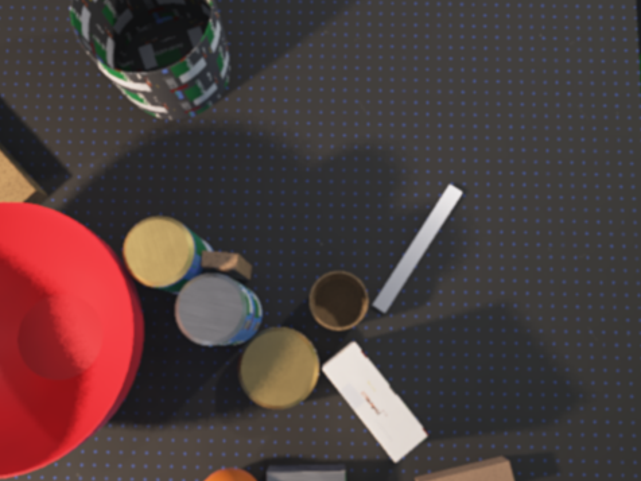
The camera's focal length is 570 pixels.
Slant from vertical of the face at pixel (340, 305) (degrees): 90
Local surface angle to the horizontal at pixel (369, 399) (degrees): 0
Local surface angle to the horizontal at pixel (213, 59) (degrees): 89
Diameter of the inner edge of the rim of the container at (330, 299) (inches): 2
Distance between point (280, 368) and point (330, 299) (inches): 4
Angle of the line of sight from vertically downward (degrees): 10
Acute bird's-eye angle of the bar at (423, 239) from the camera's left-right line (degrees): 57
